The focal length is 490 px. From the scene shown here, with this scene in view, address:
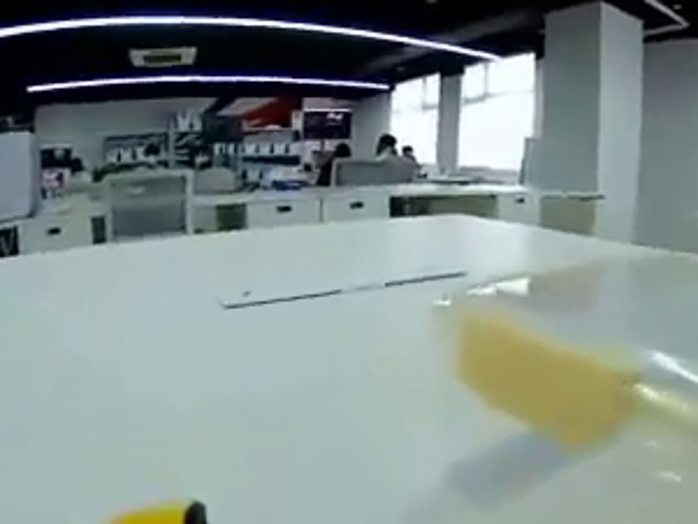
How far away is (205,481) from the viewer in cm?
19.8

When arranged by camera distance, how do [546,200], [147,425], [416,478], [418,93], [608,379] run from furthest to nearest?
[418,93]
[546,200]
[147,425]
[416,478]
[608,379]

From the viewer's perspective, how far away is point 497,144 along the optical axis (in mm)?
5507

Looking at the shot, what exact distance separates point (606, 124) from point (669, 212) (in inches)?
50.35

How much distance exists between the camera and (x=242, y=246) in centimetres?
84.1

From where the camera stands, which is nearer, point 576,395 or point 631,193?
point 576,395

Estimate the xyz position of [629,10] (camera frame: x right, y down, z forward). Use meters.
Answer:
(2.636, -2.635, 3.874)

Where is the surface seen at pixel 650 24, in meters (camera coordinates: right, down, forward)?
(2.950, -2.585, 3.957)

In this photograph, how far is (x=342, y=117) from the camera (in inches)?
224.74

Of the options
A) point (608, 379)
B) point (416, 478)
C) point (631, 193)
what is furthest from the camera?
point (631, 193)

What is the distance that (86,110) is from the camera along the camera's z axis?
19.235 feet

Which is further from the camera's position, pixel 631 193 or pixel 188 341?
pixel 631 193

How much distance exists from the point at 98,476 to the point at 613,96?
15.171 feet

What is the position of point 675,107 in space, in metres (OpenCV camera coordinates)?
(3.240, -1.668, 4.018)

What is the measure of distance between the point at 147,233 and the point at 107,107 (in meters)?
4.859

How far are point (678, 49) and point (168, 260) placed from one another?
5.311 metres

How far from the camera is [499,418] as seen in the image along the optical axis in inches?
9.38

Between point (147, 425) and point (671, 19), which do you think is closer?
point (147, 425)

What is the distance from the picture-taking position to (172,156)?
6038mm

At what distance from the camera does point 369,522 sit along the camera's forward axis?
0.168 m

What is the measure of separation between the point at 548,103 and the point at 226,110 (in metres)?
4.062

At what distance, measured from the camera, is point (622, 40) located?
374.2cm

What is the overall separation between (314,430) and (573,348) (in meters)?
0.160
